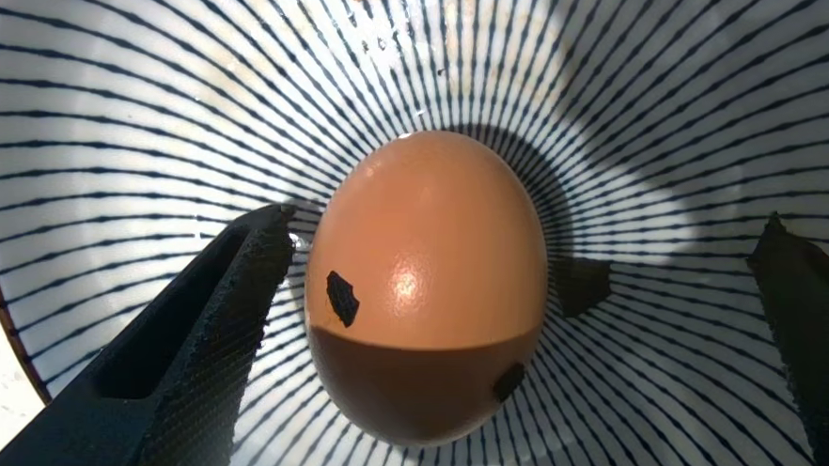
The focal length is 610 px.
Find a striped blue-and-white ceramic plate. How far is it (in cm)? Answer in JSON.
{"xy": [142, 69], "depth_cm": 11.1}
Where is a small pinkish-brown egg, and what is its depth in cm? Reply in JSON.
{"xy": [428, 286], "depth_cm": 8.7}
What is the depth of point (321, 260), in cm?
9.3
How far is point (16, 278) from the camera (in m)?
0.114
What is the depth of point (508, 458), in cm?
14.8
